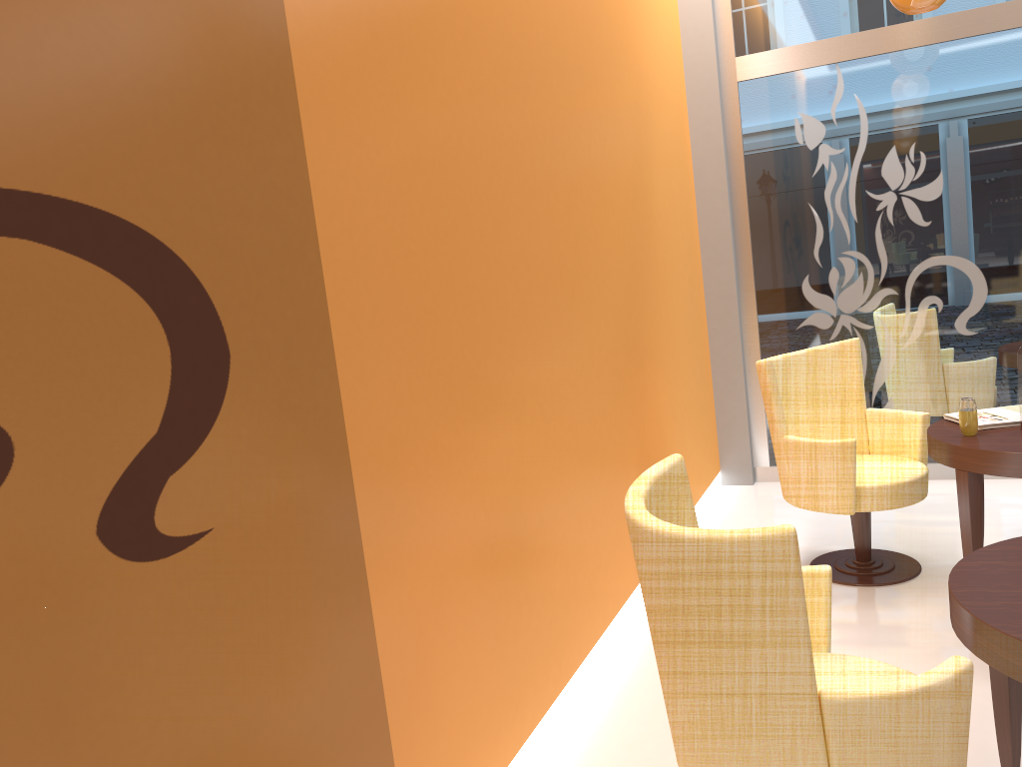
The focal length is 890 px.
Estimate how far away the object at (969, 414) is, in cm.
349.0
